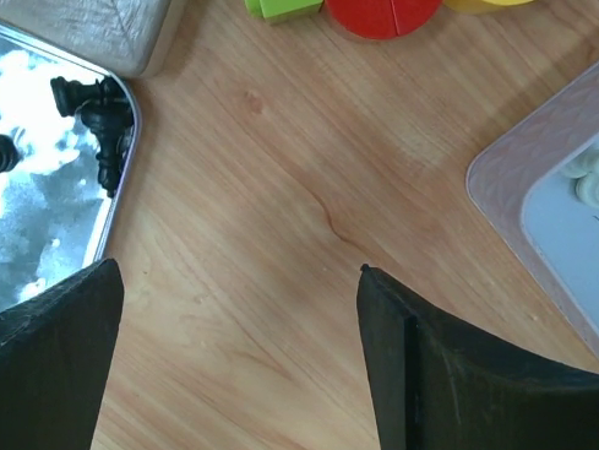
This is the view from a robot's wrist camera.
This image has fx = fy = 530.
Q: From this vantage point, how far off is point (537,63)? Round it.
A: approx. 0.19 m
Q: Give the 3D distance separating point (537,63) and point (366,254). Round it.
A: approx. 0.09 m
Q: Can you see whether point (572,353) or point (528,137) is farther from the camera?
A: point (572,353)
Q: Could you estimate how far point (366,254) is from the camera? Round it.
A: approx. 0.22 m
